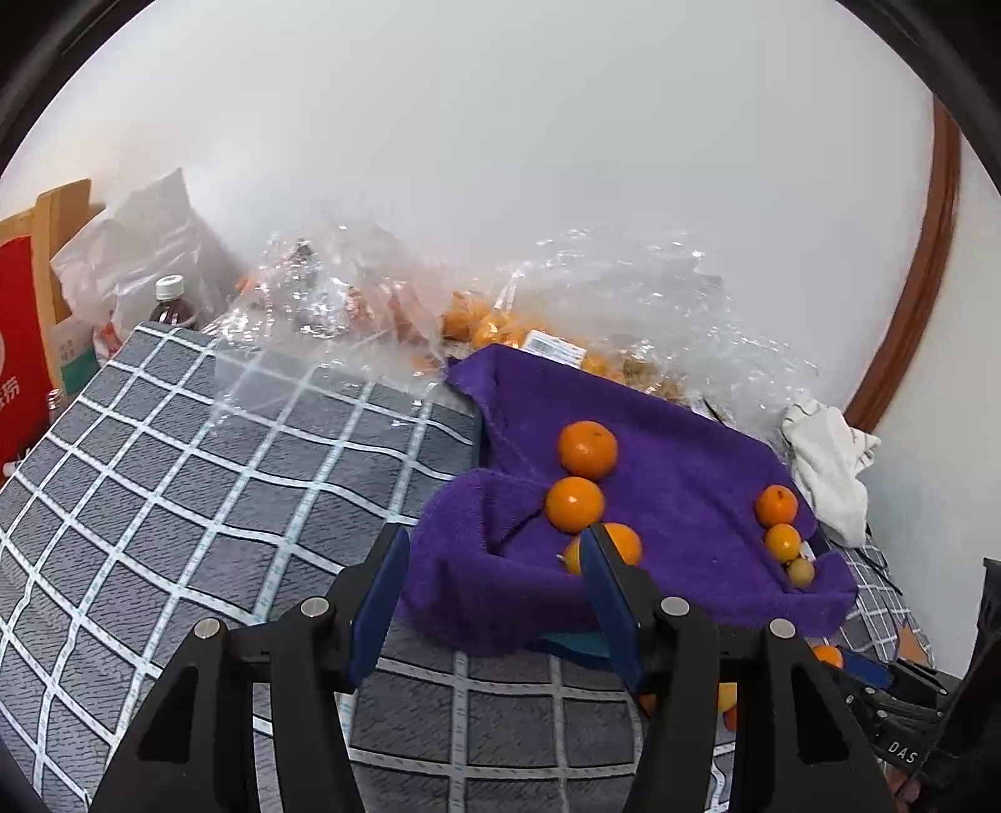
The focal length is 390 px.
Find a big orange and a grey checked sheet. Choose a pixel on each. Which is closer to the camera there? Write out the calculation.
Big orange: pixel (589, 449), depth ≈ 24.4 cm
Grey checked sheet: pixel (189, 523), depth ≈ 13.7 cm
Depths: 13.7 < 24.4
Closer: grey checked sheet
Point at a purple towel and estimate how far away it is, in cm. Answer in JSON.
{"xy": [488, 585], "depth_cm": 14.0}
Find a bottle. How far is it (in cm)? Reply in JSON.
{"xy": [175, 311], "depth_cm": 25.8}
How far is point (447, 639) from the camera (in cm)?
14.2
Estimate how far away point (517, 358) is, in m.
0.30
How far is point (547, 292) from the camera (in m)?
0.38
